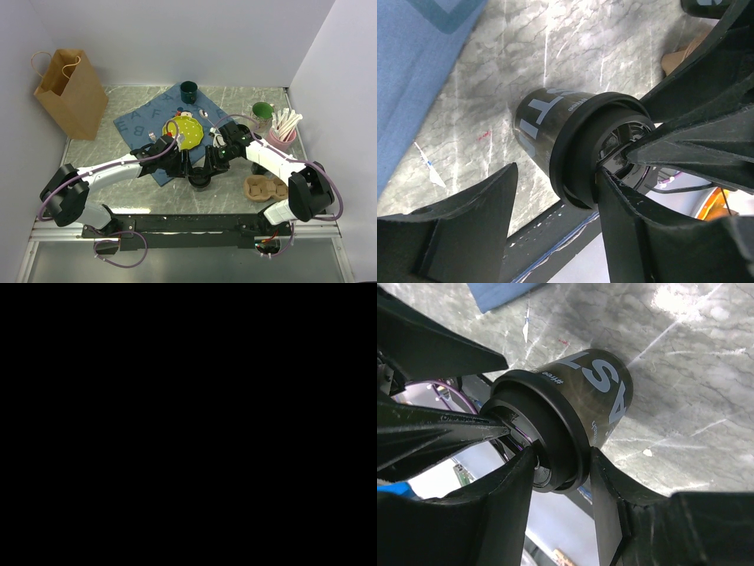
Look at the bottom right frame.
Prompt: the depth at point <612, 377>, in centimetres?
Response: 16.9 centimetres

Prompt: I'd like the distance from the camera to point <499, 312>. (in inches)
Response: 10.1 inches

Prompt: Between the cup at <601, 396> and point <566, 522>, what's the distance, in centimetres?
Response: 38.5 centimetres

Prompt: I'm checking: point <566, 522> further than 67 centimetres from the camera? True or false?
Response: false

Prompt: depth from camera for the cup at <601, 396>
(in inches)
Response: 6.1 inches

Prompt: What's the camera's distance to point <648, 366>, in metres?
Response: 0.181 metres

